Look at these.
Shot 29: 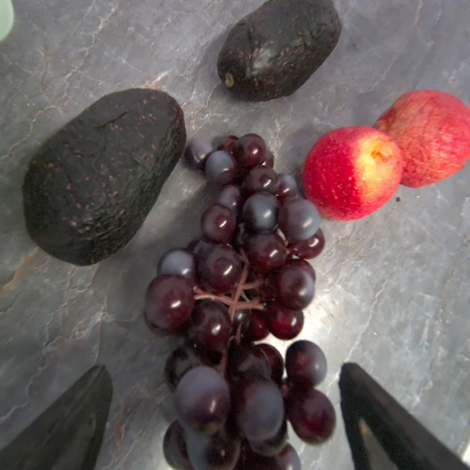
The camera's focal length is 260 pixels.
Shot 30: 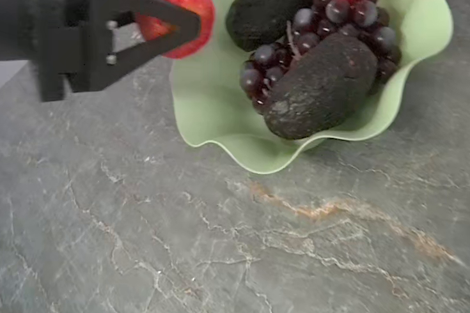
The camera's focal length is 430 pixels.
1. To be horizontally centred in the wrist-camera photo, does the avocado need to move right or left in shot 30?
left
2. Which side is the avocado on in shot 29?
left
